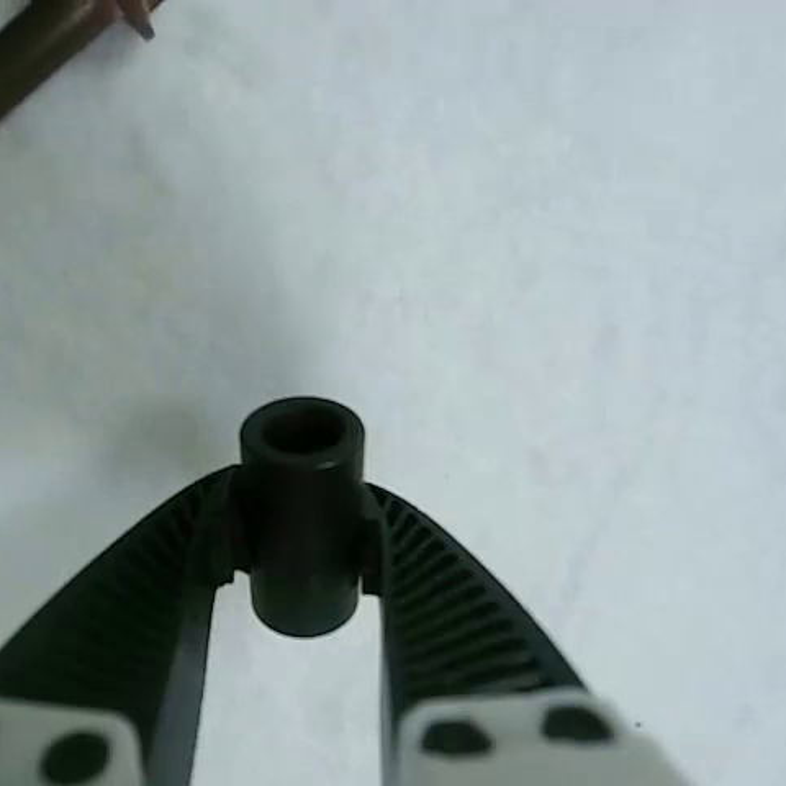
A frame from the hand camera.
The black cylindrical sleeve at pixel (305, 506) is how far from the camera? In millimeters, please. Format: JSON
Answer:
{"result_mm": 114}
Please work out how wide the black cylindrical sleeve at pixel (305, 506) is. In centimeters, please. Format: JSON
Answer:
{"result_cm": 2.2}
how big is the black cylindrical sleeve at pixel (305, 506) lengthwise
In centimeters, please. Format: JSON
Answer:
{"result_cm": 4.2}
